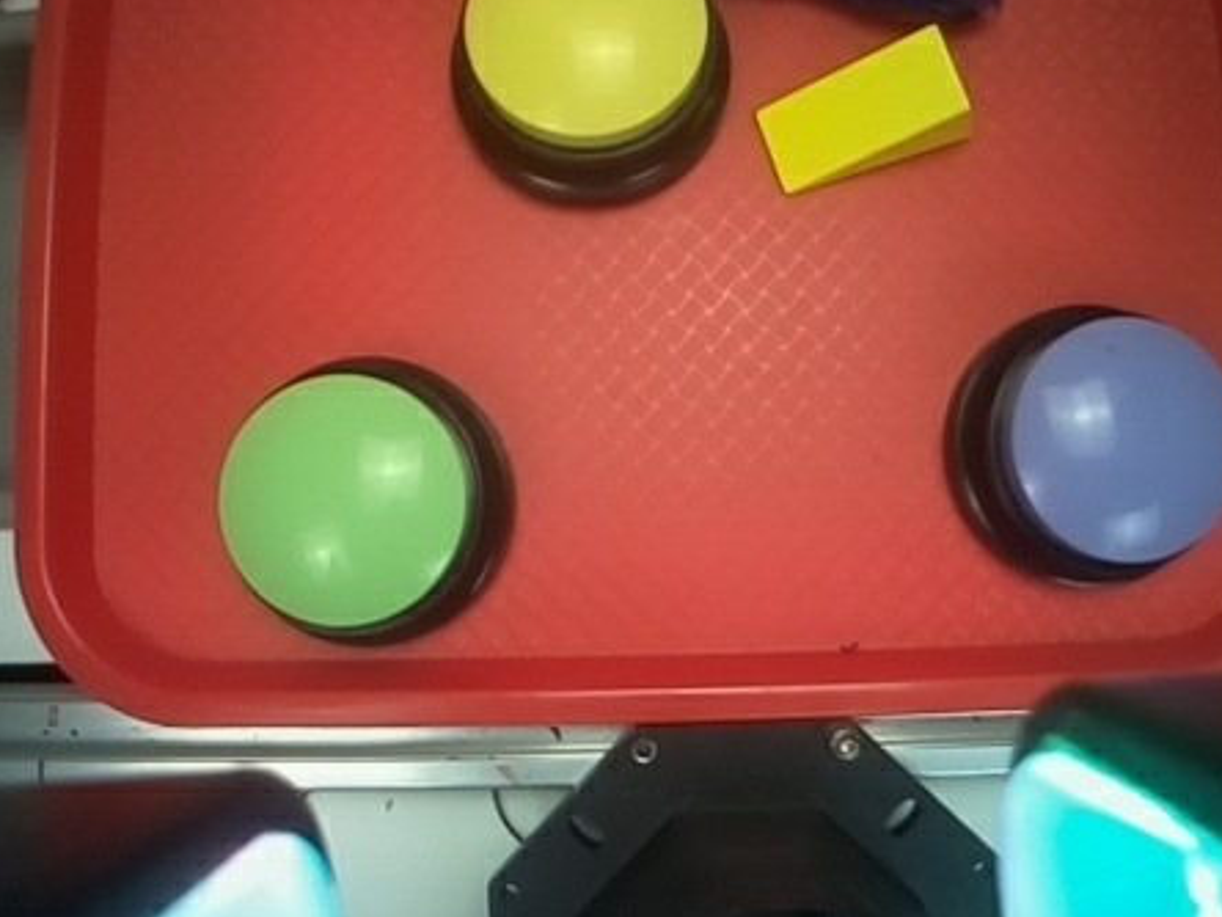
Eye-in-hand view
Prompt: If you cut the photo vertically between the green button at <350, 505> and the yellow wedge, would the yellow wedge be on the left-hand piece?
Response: No

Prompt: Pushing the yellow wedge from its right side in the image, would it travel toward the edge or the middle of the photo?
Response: The middle

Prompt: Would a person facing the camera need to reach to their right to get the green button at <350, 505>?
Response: Yes

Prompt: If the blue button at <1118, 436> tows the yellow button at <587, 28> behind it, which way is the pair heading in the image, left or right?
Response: Right

